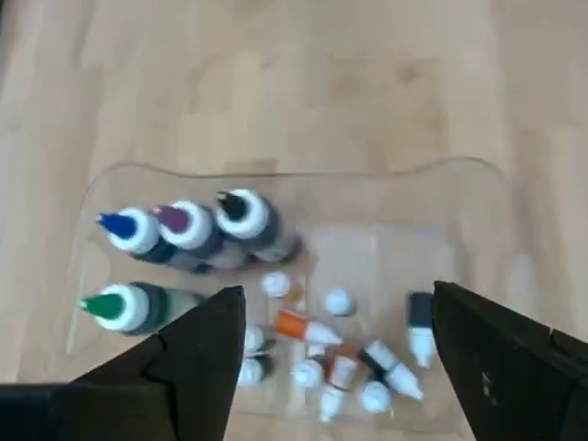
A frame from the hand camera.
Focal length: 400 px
Does the ray from the fingers go within 0.05 m of the food coloring seen at <183, 224>?
[A] No
[B] Yes
A
After going 0.3 m forward, am I still short of the food coloring seen at <183, 224>?
[A] Yes
[B] No
B
